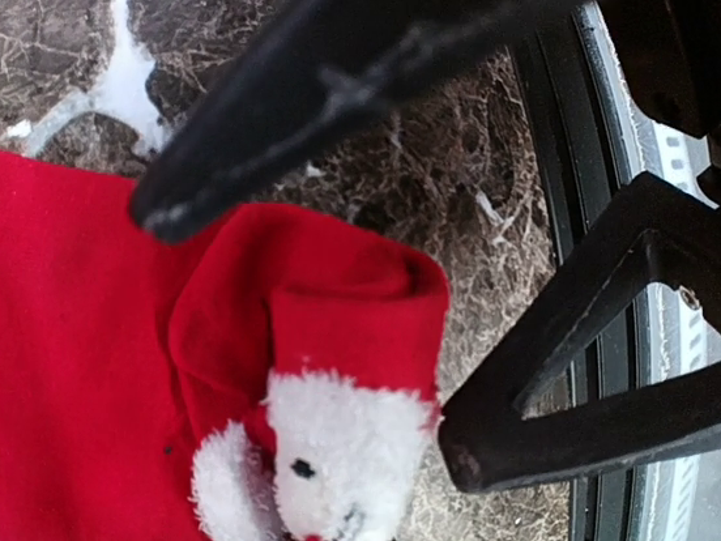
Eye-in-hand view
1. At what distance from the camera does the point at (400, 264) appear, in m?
0.063
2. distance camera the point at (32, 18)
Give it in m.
0.067
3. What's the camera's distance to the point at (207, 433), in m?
0.075
